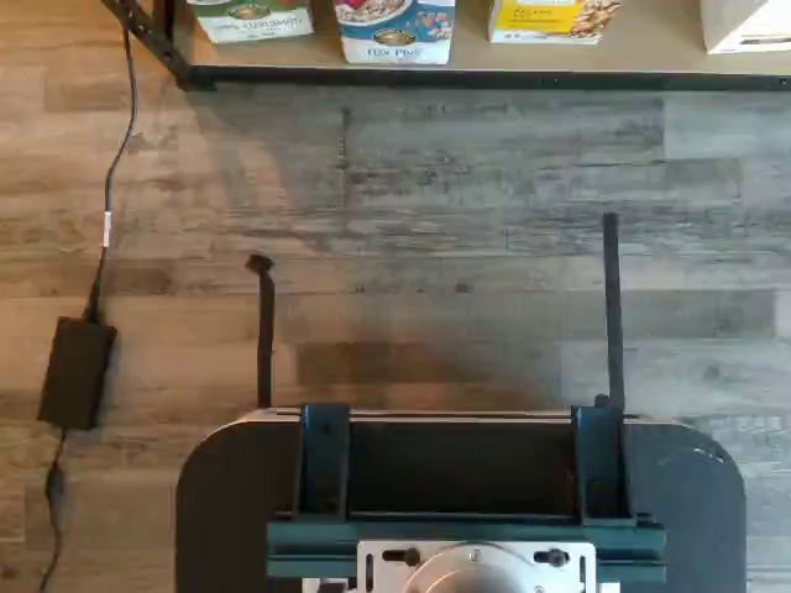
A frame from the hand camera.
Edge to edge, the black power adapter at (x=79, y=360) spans 3 in.
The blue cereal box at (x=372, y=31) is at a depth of 32 in.
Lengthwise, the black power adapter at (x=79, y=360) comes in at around 6 in.
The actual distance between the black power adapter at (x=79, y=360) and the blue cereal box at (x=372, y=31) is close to 22 in.
